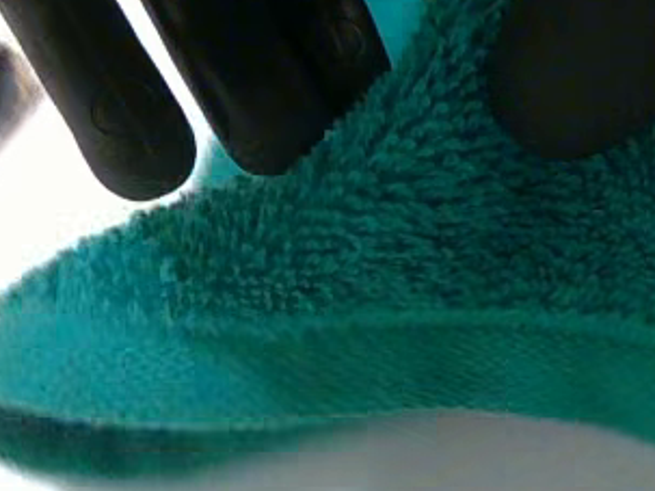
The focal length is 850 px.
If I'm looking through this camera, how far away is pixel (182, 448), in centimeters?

Close to 19.2 centimeters.

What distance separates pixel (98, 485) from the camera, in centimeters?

Pixel (98, 485) sits about 20.1 centimeters away.

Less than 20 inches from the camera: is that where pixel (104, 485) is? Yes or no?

Yes

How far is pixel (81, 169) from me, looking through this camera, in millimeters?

The depth is 315 millimeters.

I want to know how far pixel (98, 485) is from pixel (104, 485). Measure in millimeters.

approx 2 millimeters

